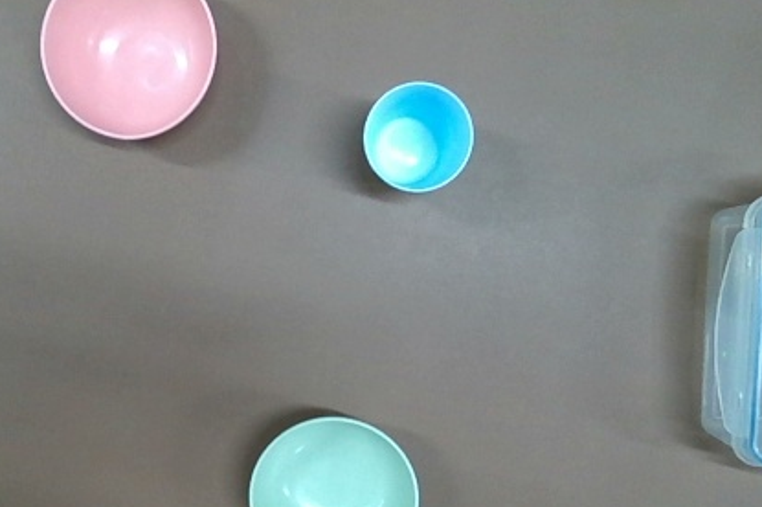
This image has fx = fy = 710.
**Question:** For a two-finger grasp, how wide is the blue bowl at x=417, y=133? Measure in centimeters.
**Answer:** The blue bowl at x=417, y=133: about 8.6 cm.

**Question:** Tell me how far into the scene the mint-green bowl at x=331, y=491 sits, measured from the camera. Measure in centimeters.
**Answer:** The depth is 61.0 cm.

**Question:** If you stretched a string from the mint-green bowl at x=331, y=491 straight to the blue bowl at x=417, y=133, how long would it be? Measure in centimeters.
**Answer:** Approximately 30.6 cm.

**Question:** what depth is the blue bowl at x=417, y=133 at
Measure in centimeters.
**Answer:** It's about 57.0 cm away.

